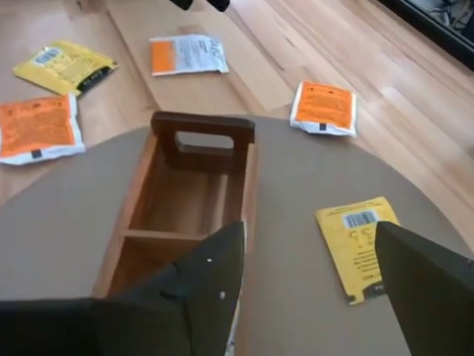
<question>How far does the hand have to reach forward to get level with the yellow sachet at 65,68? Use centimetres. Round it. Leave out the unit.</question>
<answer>24</answer>
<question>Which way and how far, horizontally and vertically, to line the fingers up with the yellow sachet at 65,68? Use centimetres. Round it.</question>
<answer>left: 23 / up: 5</answer>
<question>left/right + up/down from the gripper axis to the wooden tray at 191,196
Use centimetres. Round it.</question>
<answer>left: 8 / down: 4</answer>
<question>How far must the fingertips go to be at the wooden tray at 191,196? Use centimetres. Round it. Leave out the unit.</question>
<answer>16</answer>
